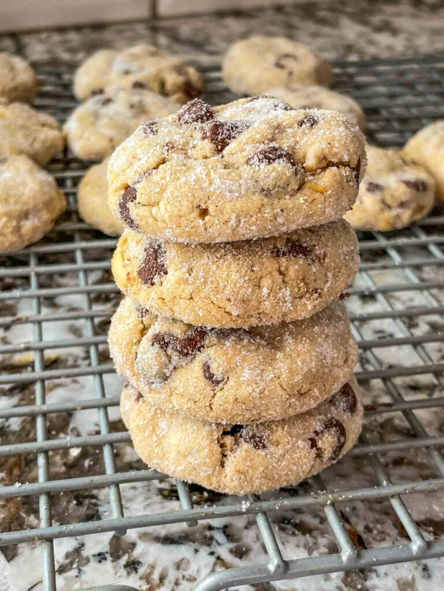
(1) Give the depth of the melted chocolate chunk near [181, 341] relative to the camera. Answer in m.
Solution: About 0.261 m from the camera.
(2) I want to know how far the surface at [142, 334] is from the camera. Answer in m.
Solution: Its depth is about 0.273 m.
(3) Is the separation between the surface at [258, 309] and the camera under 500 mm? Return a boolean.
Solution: true
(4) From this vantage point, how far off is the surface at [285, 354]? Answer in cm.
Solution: Its depth is about 26.1 cm.
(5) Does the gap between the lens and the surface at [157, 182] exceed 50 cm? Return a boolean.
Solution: false
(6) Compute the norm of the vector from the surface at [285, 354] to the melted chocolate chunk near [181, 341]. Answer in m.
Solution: I'd say 0.027 m.
